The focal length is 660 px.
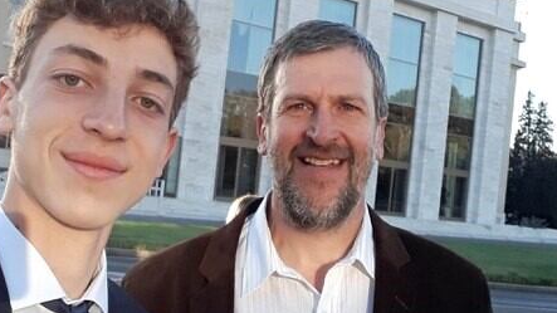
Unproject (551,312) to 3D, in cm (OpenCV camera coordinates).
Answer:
(499, 285, 1193)

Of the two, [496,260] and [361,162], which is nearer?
[361,162]

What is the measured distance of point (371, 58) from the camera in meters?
2.51

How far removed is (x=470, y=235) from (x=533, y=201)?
22514 mm

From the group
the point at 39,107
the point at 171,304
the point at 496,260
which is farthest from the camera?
the point at 496,260

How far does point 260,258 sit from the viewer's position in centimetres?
234

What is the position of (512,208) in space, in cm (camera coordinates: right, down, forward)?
(1996, 440, 5588)

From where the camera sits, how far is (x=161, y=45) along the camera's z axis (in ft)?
6.00

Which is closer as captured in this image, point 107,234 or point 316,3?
point 107,234

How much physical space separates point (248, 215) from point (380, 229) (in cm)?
54

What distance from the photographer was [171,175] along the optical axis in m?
29.2

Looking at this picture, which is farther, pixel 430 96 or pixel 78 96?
pixel 430 96

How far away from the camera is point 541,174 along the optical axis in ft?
179

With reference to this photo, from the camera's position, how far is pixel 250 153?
104 feet

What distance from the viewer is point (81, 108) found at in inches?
64.9

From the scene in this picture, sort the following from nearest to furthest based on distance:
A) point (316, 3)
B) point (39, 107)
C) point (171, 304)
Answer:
point (39, 107)
point (171, 304)
point (316, 3)

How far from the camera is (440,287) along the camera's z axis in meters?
2.32

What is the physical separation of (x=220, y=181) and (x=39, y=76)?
29.4m

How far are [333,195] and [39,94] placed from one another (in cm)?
113

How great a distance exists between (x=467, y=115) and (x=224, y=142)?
50.1 ft

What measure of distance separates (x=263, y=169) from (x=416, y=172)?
357 inches

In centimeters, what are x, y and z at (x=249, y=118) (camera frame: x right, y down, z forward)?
(-136, -178, 3128)

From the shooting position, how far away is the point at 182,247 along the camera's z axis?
2477 millimetres
